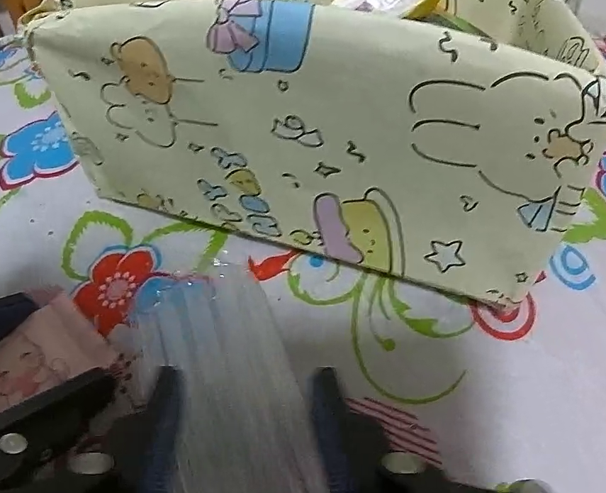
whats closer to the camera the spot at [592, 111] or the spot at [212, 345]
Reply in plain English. Should be the spot at [592, 111].
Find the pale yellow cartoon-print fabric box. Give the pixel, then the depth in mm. [320, 125], 117 mm
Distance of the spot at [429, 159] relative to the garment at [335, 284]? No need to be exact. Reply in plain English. I can't spot any garment.
